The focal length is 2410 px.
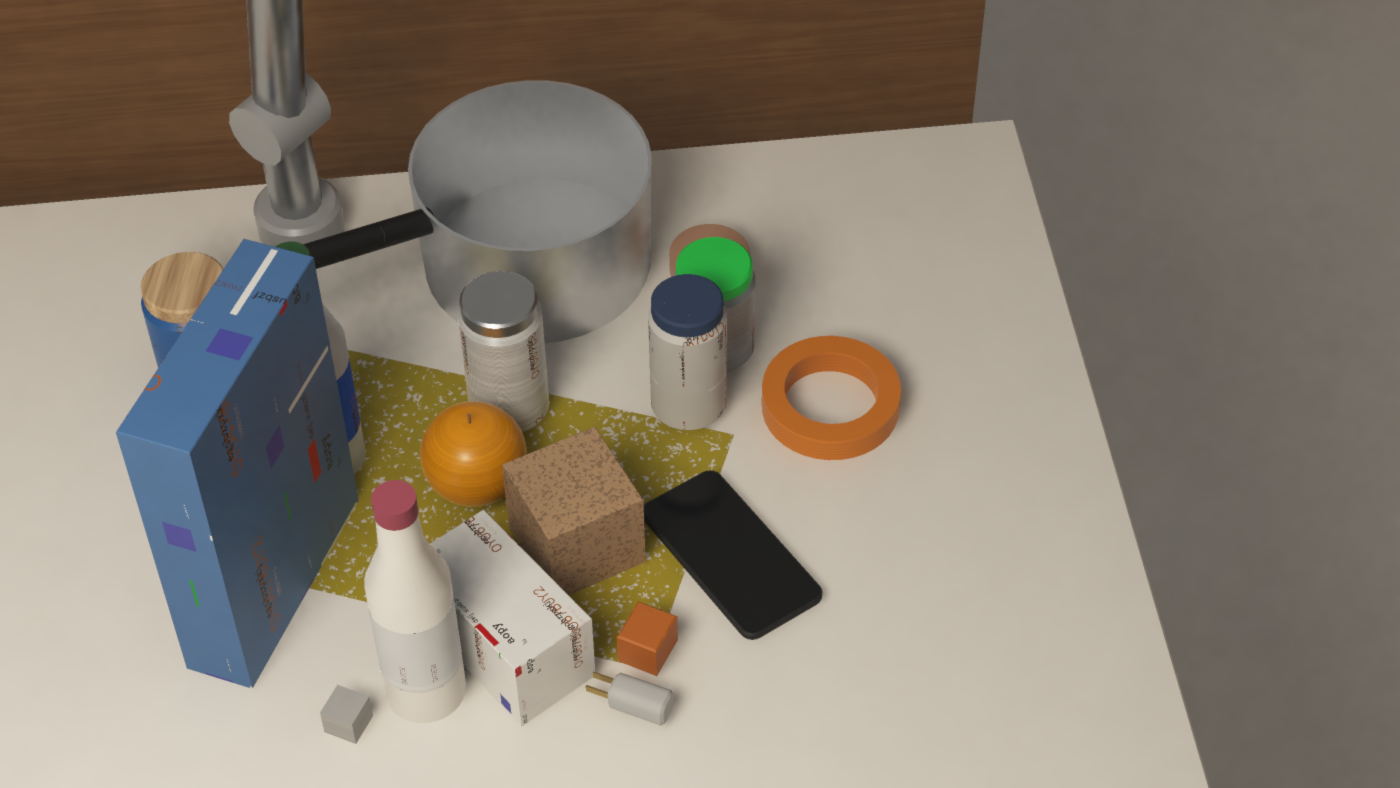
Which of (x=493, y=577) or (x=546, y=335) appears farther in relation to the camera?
(x=546, y=335)

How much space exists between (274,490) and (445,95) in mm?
691

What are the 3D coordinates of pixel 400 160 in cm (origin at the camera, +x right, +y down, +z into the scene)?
(-29.5, -23.0, 237.1)

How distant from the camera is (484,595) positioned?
68.69 inches

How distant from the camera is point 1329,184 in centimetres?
340.3

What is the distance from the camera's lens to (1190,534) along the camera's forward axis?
3.00 meters

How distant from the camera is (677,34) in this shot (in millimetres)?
2289

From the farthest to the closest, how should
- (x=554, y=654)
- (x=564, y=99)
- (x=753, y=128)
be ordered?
1. (x=753, y=128)
2. (x=564, y=99)
3. (x=554, y=654)

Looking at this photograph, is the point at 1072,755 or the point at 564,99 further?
the point at 564,99

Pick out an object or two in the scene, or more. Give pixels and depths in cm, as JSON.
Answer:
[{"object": "jar", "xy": [688, 352], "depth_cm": 186.1}]

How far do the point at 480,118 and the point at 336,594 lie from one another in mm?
452

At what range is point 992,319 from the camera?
2.02 m

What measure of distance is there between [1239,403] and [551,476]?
5.132 feet

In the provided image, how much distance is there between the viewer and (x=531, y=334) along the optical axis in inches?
73.13

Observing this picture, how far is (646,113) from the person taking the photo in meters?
2.36

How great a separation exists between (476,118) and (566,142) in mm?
85

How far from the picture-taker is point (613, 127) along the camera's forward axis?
2.04 m

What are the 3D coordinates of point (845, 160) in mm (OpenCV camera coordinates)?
(129, -208, 2141)
